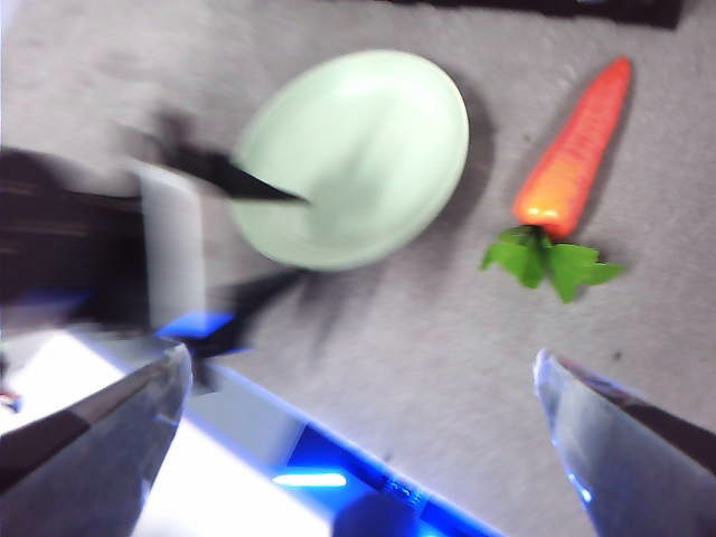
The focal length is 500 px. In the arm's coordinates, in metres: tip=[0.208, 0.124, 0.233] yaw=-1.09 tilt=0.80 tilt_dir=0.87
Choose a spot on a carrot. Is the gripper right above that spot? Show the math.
Carrot: at (553, 196)
Going straight down, the gripper lands at: (486, 421)
Gap right in the image ≈ 0.056 m
Gap up in the image ≈ 0.132 m
Image right, in the arm's axes = (cos(yaw), sin(yaw)) = (cos(-1.09), sin(-1.09)) = (0.462, -0.887)
Image up, in the arm's axes = (-sin(yaw), cos(yaw)) = (0.887, 0.462)
Move = gap right * image right + gap up * image up = 0.056 * (0.462, -0.887) + 0.132 * (0.887, 0.462) = (0.143, 0.011) m
Target = tip + move = (0.208, 0.124) + (0.143, 0.011) = (0.351, 0.135) m
Length of the move = sqrt(0.143^2 + 0.011^2) = 0.143 m
Lined up (within 0.02 m)? 0.143 >= 0.02, so no
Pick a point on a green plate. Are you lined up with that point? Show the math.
Green plate: at (364, 137)
Going straight down, the gripper lands at: (486, 421)
Gap right in the image ≈ -0.084 m
Gap up in the image ≈ 0.230 m
Image right, in the arm's axes = (cos(yaw), sin(yaw)) = (cos(-1.09), sin(-1.09)) = (0.462, -0.887)
Image up, in the arm's axes = (-sin(yaw), cos(yaw)) = (0.887, 0.462)
Move = gap right * image right + gap up * image up = -0.084 * (0.462, -0.887) + 0.230 * (0.887, 0.462) = (0.165, 0.181) m
Target = tip + move = (0.208, 0.124) + (0.165, 0.181) = (0.373, 0.305) m
Length of the move = sqrt(0.165^2 + 0.181^2) = 0.245 m
Lined up (within 0.02 m)? 0.245 >= 0.02, so no
